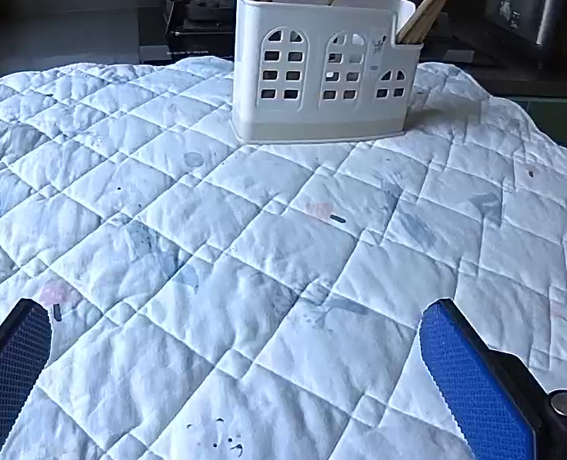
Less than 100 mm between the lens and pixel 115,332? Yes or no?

No

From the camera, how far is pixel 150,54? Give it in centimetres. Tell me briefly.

The distance between the lens and pixel 150,54 is 72.1 cm.

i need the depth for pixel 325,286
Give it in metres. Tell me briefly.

Pixel 325,286 lies at roughly 0.318 m from the camera.

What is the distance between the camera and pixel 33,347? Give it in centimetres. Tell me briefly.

The range from the camera to pixel 33,347 is 9.8 cm.

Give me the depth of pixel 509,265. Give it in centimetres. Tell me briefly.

Pixel 509,265 appears at a camera distance of 35.1 cm.

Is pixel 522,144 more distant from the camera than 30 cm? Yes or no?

Yes

